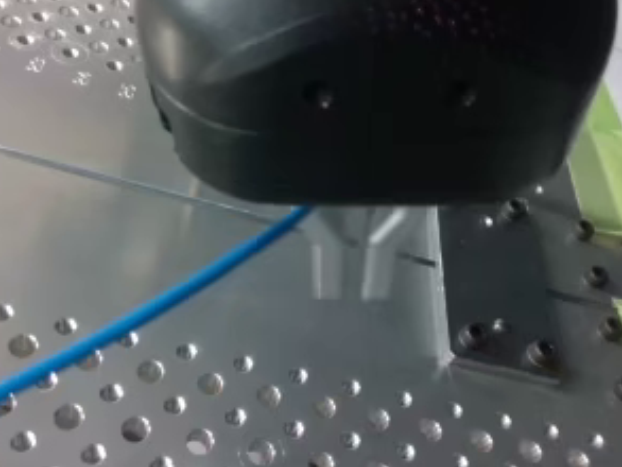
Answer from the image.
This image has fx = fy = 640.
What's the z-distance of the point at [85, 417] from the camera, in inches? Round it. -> Roughly 8 inches
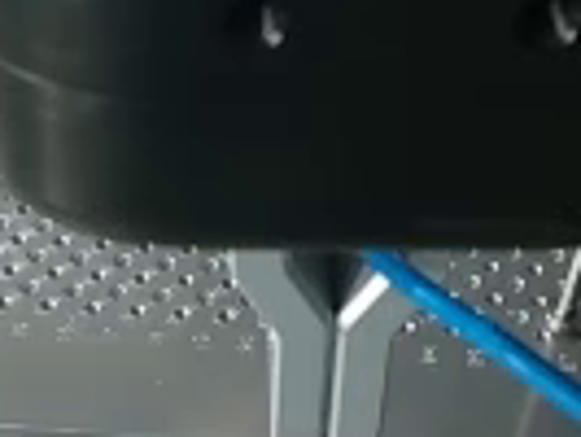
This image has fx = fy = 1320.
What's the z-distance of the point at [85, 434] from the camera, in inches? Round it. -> Roughly 21 inches
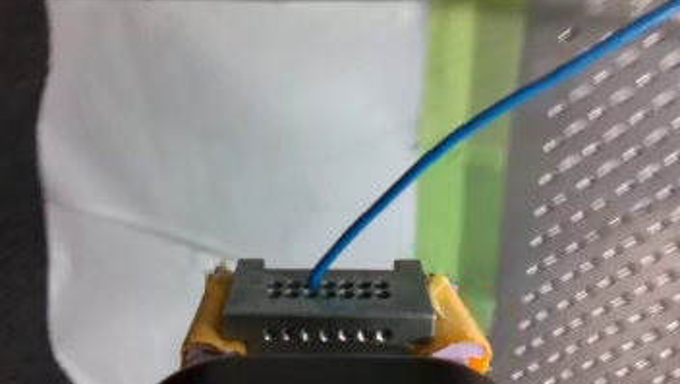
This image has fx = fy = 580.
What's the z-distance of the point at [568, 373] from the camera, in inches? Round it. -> Roughly 15 inches
